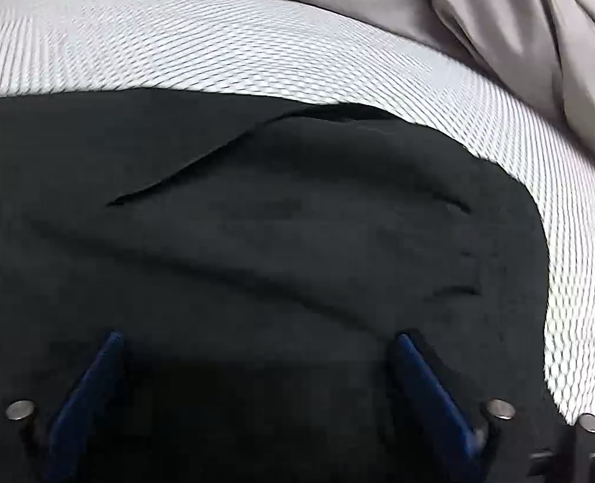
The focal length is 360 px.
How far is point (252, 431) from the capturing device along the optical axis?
114mm

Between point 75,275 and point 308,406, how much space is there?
0.367 feet

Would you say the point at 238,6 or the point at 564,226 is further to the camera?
the point at 238,6

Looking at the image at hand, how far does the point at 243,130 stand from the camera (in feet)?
0.60

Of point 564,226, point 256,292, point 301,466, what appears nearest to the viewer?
point 301,466

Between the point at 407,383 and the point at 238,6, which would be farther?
the point at 238,6

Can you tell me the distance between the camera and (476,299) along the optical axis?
0.16m

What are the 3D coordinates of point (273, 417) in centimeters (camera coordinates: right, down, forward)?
(-0.7, 6.3, 11.8)

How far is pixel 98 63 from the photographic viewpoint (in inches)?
9.24

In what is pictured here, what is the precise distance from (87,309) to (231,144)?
0.11 meters

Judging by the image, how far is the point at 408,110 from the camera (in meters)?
0.29

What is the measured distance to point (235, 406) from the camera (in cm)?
11.8

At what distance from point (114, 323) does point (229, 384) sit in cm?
5.2

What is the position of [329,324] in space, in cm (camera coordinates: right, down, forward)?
(1.3, 3.4, 14.3)

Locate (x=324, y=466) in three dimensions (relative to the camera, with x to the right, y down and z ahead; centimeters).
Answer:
(1.1, 7.9, 10.9)

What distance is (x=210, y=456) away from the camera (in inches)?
4.15

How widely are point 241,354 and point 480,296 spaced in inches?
4.71

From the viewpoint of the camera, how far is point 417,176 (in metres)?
0.19

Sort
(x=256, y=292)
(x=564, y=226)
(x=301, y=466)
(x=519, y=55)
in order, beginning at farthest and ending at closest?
1. (x=519, y=55)
2. (x=564, y=226)
3. (x=256, y=292)
4. (x=301, y=466)

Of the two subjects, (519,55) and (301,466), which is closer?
(301,466)

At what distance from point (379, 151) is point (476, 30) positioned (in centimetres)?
36.0

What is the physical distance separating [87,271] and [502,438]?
0.534 ft

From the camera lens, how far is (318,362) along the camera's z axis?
13.4cm
